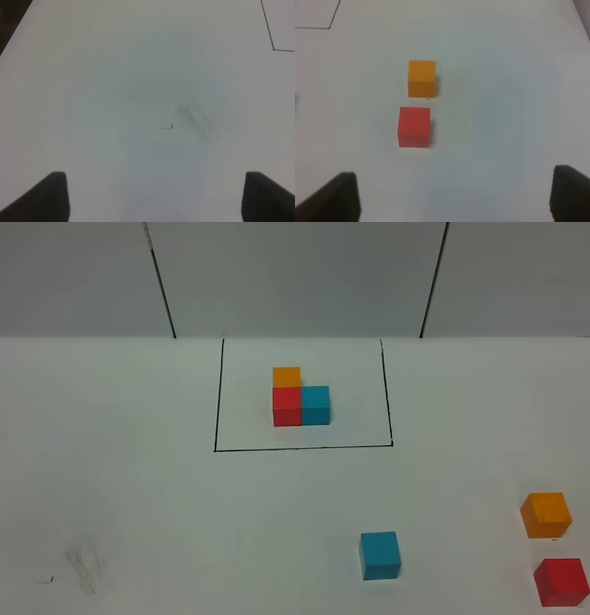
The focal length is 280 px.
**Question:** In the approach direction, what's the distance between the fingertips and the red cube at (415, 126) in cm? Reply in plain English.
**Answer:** 22.8 cm from the fingertips.

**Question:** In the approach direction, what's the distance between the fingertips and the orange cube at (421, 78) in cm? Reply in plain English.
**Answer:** 29.9 cm from the fingertips.

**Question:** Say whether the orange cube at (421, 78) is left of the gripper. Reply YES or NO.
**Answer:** YES

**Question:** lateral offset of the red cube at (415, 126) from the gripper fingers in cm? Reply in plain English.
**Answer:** From here, 3.2 cm to the left.

